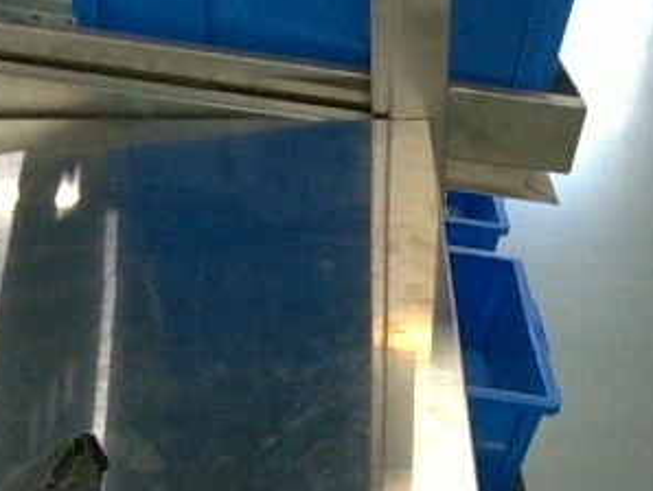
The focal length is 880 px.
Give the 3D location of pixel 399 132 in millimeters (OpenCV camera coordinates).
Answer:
(60, -93, 725)

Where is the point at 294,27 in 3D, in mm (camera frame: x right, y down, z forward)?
(-29, -198, 803)

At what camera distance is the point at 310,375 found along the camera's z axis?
449 millimetres

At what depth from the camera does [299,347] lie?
0.47 m

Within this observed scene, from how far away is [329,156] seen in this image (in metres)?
0.69

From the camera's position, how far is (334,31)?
0.80m

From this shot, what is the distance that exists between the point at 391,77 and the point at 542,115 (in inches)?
6.27

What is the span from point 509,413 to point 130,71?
23.30 inches

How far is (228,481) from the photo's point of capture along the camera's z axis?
1.260ft

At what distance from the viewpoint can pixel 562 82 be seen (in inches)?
32.56

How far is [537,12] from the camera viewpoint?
775 millimetres

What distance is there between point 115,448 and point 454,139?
0.50 m

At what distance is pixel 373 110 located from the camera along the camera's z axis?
748mm

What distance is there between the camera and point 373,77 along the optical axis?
2.395 ft

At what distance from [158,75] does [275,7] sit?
0.12m

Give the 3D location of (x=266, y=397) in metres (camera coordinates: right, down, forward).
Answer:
(-0.030, 0.076, 0.434)
